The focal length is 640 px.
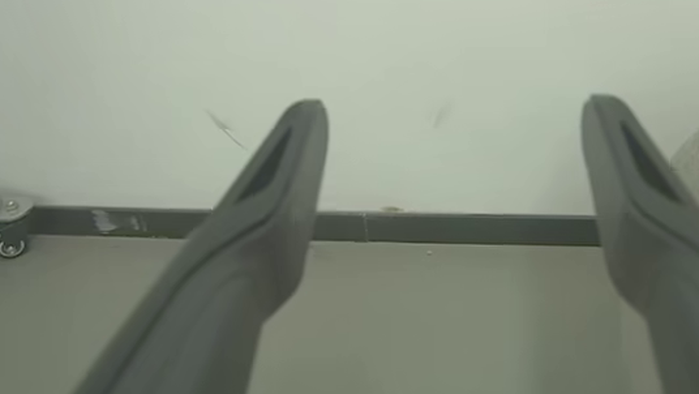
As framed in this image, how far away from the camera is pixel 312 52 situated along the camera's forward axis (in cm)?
72.7

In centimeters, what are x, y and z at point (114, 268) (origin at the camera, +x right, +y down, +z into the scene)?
(-30.5, 8.9, 89.4)

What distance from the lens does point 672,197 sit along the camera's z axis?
8.5 centimetres

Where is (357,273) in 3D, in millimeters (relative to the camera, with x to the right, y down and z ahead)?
(12, 93, 829)

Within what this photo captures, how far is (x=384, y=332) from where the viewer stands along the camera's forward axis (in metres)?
0.754

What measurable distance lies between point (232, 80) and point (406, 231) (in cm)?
29.0

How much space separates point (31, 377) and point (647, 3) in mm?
771

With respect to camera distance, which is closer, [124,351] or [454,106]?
[124,351]

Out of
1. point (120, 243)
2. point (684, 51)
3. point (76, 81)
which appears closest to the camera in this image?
point (684, 51)

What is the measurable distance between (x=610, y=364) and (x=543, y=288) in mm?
123

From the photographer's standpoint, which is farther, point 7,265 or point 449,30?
point 7,265

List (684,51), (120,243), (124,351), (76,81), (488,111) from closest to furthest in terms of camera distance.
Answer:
(124,351) < (684,51) < (488,111) < (76,81) < (120,243)

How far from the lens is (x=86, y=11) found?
758 mm

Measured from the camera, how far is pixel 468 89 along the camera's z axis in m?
0.712

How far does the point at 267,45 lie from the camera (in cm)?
73.3

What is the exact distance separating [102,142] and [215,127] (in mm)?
163

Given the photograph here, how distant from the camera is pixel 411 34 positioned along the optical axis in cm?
68.7

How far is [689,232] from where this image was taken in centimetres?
7.8

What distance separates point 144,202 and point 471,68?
491mm

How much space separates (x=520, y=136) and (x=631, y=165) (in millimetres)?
667

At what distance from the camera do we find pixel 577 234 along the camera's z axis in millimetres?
798

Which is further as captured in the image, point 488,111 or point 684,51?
point 488,111

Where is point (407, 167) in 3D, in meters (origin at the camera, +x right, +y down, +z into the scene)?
(0.072, -0.038, 0.795)
